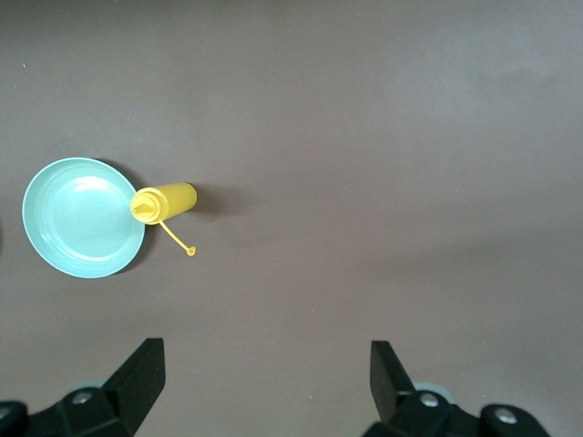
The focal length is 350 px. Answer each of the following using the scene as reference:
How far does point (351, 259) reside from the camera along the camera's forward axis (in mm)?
597

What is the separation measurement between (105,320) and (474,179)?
0.678 m

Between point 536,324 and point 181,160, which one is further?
point 536,324

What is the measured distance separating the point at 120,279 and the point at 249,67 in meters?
0.416

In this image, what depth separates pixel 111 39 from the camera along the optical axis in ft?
1.776

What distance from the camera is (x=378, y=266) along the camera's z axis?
1.965 feet

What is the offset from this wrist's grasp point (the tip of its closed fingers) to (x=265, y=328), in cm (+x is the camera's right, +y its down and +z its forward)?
(-3.9, 13.1, 45.8)

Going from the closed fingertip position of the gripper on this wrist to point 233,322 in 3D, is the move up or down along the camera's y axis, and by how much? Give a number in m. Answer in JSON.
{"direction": "down", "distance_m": 0.121}

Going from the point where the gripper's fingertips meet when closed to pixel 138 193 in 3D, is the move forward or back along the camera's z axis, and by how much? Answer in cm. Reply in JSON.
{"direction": "forward", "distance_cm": 27.0}

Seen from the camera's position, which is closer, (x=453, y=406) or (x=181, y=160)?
(x=453, y=406)

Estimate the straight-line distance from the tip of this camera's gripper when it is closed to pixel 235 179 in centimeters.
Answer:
43.8

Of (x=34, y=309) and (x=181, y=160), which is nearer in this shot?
(x=181, y=160)

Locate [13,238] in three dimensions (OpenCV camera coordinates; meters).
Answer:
(-0.482, 0.031, 0.599)

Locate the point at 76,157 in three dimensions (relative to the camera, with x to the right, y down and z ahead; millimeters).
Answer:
(-356, -104, 574)

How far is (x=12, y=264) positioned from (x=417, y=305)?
2.325 feet

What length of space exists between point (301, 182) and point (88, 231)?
1.206ft

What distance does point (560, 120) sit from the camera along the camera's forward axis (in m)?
0.554

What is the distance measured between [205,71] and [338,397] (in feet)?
1.994

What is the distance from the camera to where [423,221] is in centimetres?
58.5

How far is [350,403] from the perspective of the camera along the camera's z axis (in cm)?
64.6

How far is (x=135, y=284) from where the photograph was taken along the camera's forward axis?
0.611 meters

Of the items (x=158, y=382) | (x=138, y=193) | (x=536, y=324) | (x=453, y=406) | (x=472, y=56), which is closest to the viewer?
(x=453, y=406)

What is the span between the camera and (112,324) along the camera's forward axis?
0.625 metres

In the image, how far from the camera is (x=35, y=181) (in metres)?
0.559

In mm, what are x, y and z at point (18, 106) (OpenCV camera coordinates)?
(-442, -182, 561)

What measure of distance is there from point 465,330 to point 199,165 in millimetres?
538

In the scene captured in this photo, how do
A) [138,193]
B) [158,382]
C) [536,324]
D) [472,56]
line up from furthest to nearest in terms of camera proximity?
[536,324], [472,56], [138,193], [158,382]
